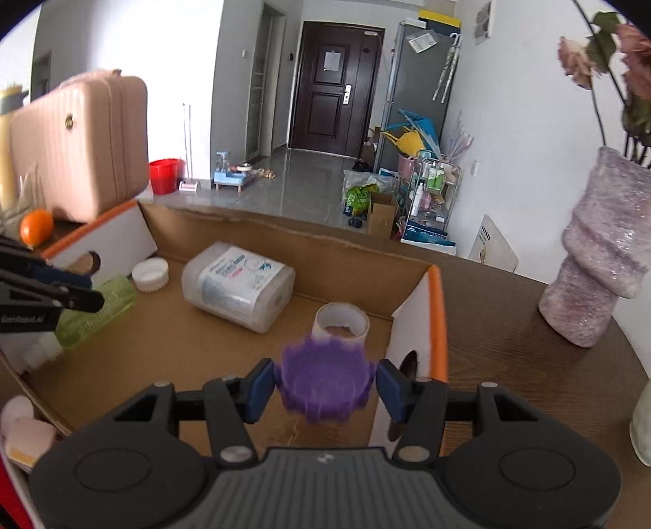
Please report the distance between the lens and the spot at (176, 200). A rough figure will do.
238 centimetres or so.

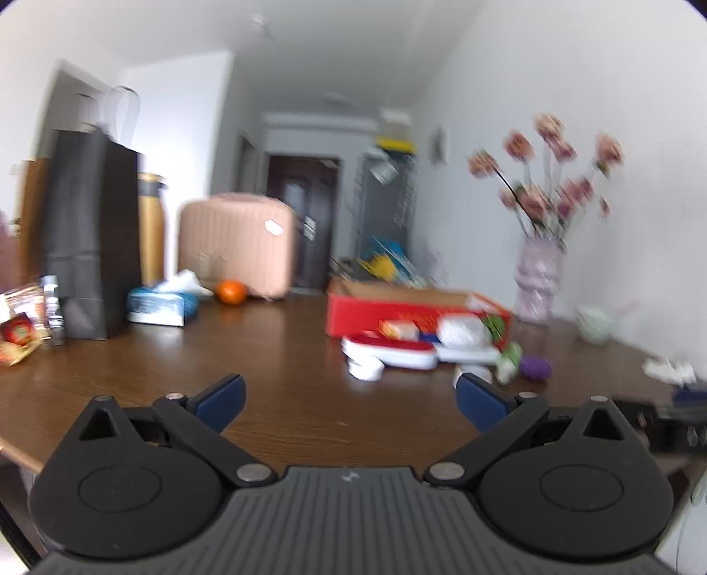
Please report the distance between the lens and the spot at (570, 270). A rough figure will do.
95 centimetres or so.

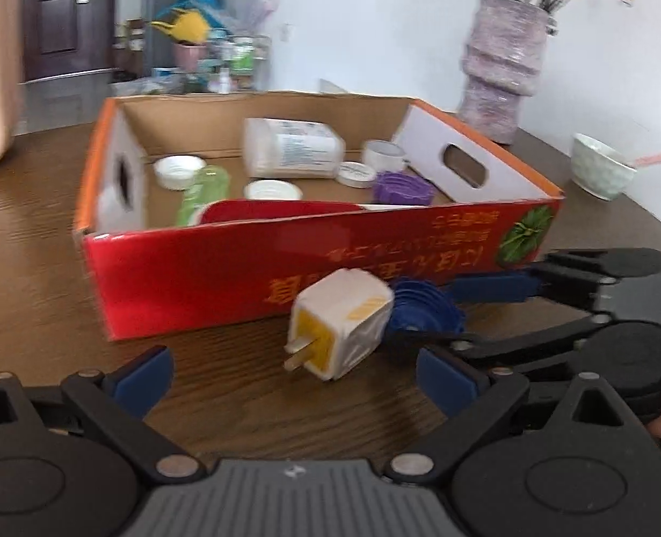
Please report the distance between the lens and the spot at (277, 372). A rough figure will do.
20 centimetres or so.

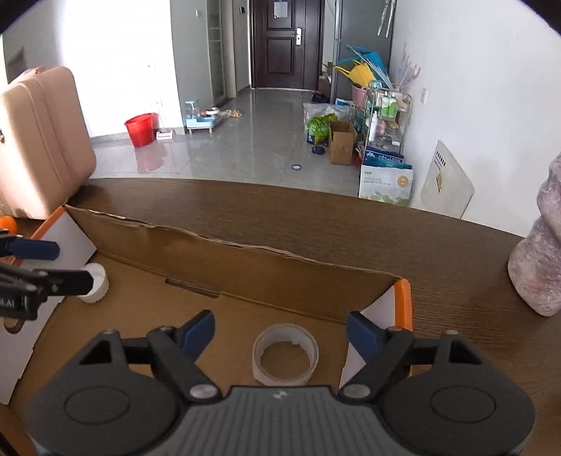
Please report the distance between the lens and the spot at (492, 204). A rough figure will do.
59 centimetres or so.

